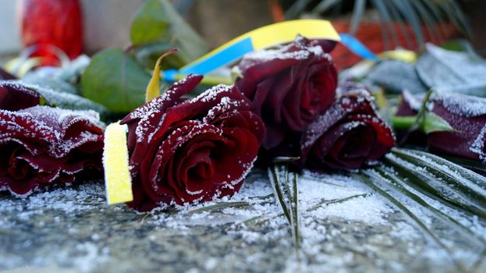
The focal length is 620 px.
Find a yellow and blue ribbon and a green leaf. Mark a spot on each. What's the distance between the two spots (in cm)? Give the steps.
Yellow and blue ribbon: at (255, 44), depth ≈ 35.8 cm
Green leaf: at (65, 99), depth ≈ 33.3 cm
Gap across the image ≈ 10.8 cm
Depth gap = 35.8 − 33.3 = 2.5 cm
Straight-line distance = √(gap across the image² + depth gap²) = √(10.8² + 2.5²) = 11.1 cm
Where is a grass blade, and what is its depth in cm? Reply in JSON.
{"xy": [404, 211], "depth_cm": 26.6}
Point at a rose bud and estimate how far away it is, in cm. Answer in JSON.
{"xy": [191, 144], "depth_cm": 27.2}
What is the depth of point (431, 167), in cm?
29.7
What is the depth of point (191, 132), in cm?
26.7
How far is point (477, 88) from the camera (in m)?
0.399
